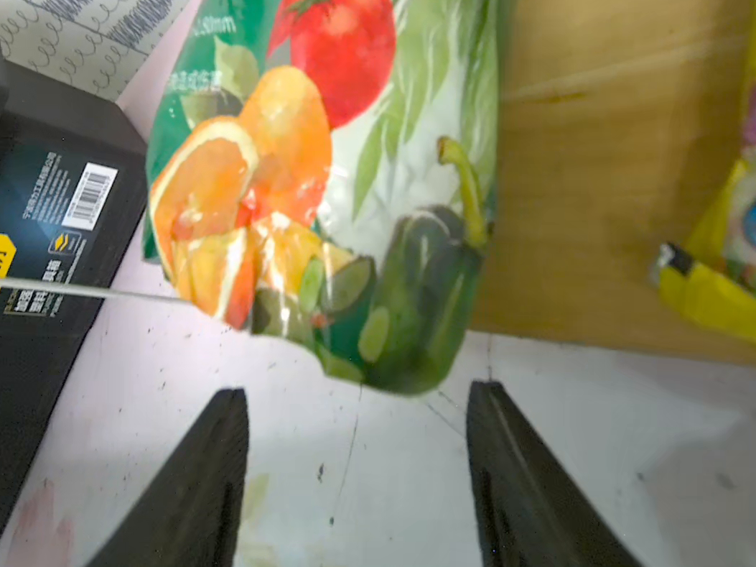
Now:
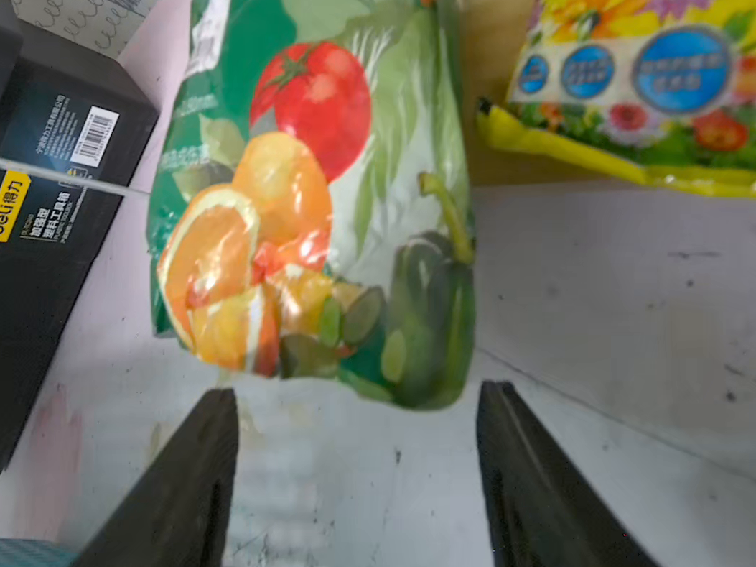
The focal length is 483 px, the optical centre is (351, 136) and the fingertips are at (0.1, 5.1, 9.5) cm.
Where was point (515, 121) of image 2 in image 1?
[749, 297]
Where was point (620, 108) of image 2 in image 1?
out of view
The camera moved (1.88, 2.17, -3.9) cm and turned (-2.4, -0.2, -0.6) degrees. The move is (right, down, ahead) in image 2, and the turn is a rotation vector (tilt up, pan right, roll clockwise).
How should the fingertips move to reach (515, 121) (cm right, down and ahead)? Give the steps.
Same point in image 1: (749, 297)
Lens distortion: small
Corrected for the turn = (749, 297) rotated by (2.4, 0.2, 0.6) degrees = (745, 279)
Shift in x = 745 - 515 = 230 px
Pixels from centre = 745 - 351 = 394 px
Depth = (focal length * move right - pixels from centre * move ahead) / shift = (483 * 1.88 - 394 * (-3.9)) / 230 = (908.04 - (-1536.6)) / 230 = 2444.64 / 230 = 10.6 cm
Right of the camera = (x - centre x) * depth / focal length = (515 - 351) * 10.6 / 483 = 3.6 cm
Down from the camera = (y - centre y) * depth / focal length = (121 - 136) * 10.6 / 483 = -0.3 cm
Offset = (right, down, depth) - fingertips = (3.6, -0.3, 10.6) - (0.1, 5.1, 9.5) = (3.5, -5.4, 1.1) cm
Is that point where the fingertips would close? no
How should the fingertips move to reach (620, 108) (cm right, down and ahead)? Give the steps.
Same point in image 1: out of view, so can't triangulate
Depth ~ 8.9 cm
Right of the camera = (x - centre x) * depth / focal length = (620 - 351) * 8.9 / 483 = 5.0 cm
Down from the camera = (y - centre y) * depth / focal length = (108 - 136) * 8.9 / 483 = -0.5 cm
Offset = (right, down, depth) - fingertips = (5.0, -0.5, 8.9) - (0.1, 5.1, 9.5) = (4.9, -5.6, -0.6) cm
Is that point where the fingertips would close? no
